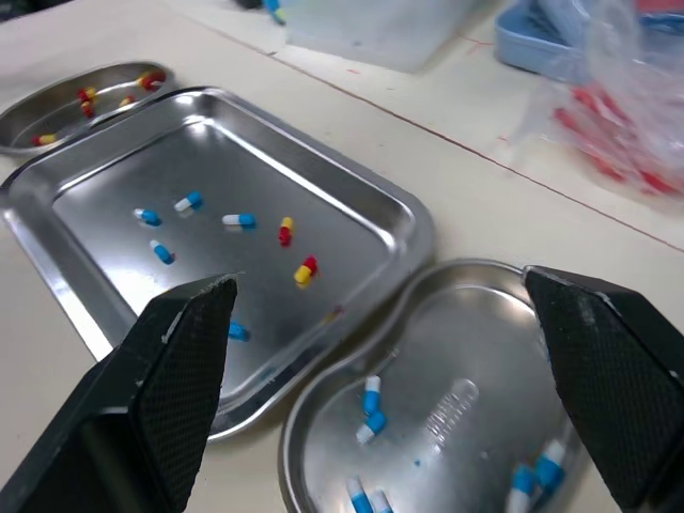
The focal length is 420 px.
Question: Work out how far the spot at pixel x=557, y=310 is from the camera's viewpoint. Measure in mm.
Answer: 87

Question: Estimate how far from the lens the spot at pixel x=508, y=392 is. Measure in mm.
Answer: 216

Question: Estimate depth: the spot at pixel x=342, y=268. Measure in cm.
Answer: 27.8

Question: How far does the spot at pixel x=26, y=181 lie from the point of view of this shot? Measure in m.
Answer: 0.334

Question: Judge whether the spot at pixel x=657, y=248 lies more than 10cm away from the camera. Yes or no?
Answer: Yes

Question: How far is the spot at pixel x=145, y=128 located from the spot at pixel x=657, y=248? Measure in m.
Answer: 0.421

